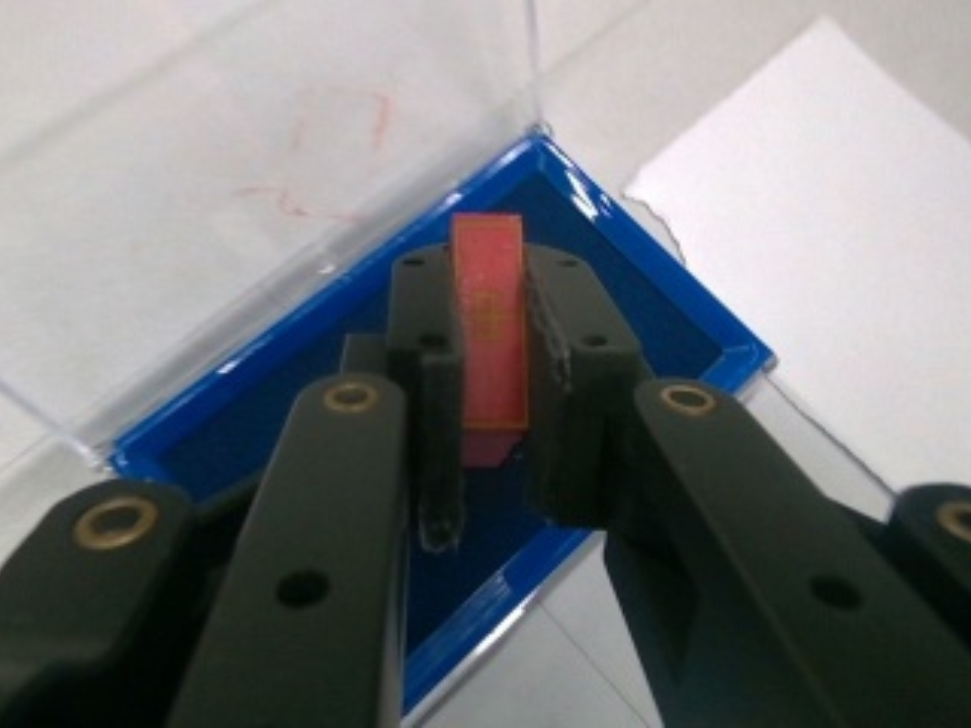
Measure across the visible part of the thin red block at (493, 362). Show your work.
Real span ≈ 4.4 cm
Edge pixels: (485, 212), (499, 463)
Span in the image = √((499 − 485)² + (463 − 212)²) = 251 px
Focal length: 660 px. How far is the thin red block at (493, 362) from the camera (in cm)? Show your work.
Distance = focal length × real span ÷ span in the image = 660 × 4.4 ÷ 251 = 11.6 cm
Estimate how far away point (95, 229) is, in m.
0.175
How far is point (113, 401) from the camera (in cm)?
16.1
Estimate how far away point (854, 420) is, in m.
0.169
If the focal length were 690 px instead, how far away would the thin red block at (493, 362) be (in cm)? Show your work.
Distance = focal length × real span ÷ span in the image = 690 × 4.4 ÷ 251 = 12.1 cm
